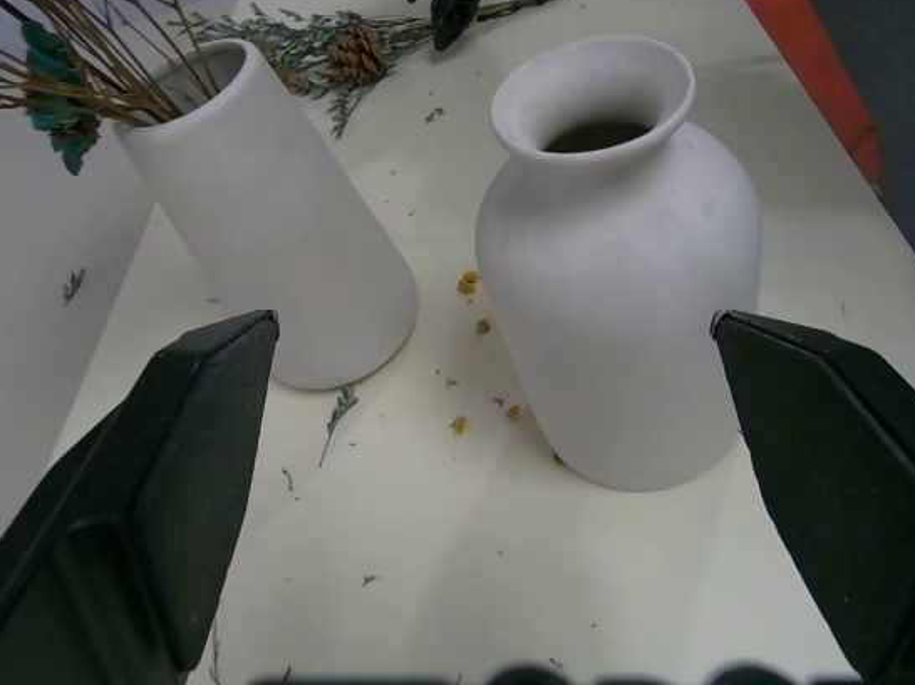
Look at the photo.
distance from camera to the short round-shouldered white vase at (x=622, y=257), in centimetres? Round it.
About 15cm.
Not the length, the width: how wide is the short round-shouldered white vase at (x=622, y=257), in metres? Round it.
About 0.07m.
